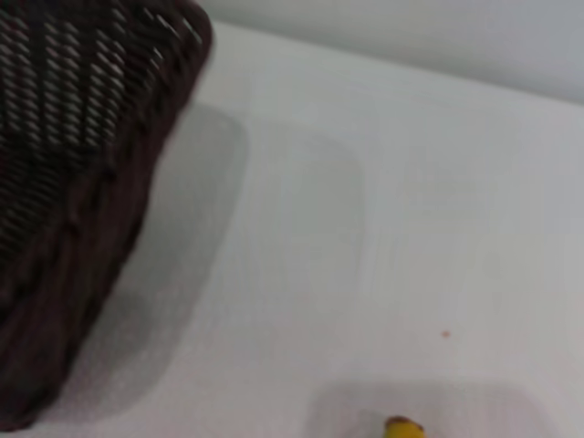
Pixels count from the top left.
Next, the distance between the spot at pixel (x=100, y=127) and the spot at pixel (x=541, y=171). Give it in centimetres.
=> 26.0
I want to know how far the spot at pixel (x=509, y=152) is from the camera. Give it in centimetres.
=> 35.3
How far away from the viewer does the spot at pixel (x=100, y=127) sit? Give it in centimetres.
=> 28.2
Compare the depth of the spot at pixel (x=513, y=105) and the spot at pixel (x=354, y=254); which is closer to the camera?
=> spot at pixel (x=354, y=254)
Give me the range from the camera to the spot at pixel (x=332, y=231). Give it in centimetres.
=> 29.8
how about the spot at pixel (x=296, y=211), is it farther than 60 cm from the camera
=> No
